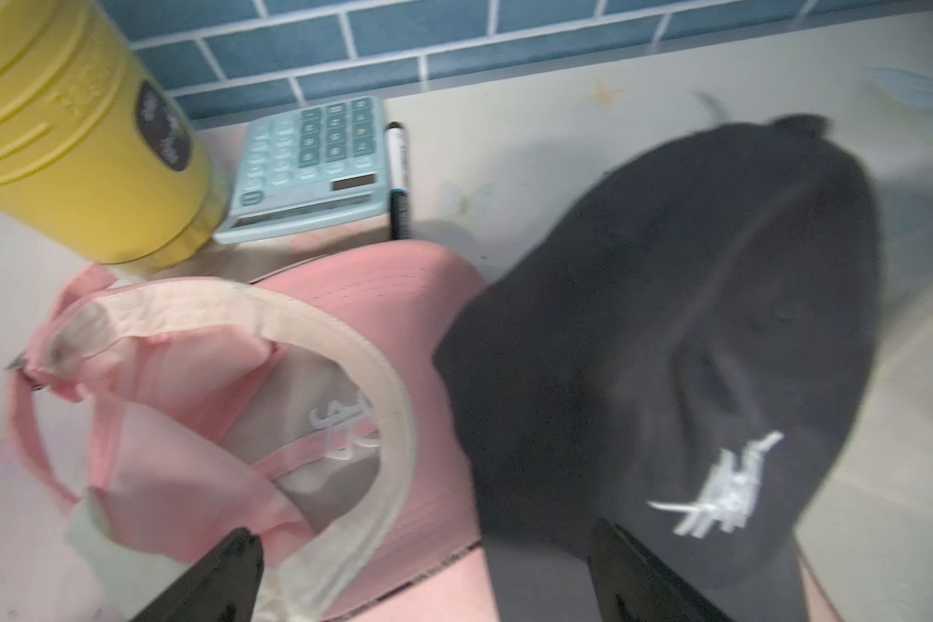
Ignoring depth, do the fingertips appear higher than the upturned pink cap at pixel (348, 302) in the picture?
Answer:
no
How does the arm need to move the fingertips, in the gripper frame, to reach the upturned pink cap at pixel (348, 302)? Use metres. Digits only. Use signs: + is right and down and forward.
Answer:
-0.048, -0.005, +0.141
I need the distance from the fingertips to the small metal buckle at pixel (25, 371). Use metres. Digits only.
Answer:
0.210
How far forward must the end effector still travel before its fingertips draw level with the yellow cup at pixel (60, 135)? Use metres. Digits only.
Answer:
0.129
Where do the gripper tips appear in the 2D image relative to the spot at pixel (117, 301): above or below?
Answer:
below
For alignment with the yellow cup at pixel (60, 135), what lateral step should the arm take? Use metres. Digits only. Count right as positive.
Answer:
-0.175
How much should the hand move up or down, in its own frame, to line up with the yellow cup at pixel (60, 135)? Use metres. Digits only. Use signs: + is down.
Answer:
-0.093
